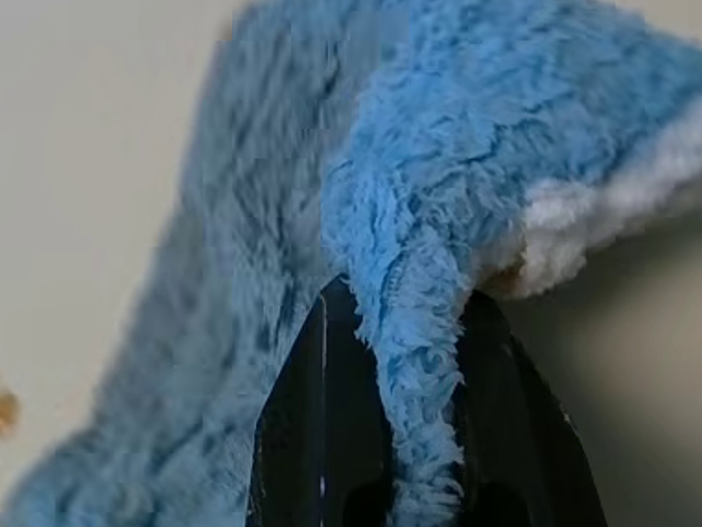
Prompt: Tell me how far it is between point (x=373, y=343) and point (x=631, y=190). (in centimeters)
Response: roughly 5 cm

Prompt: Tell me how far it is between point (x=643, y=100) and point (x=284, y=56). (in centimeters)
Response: roughly 6 cm

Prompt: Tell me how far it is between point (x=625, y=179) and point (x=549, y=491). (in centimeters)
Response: roughly 6 cm

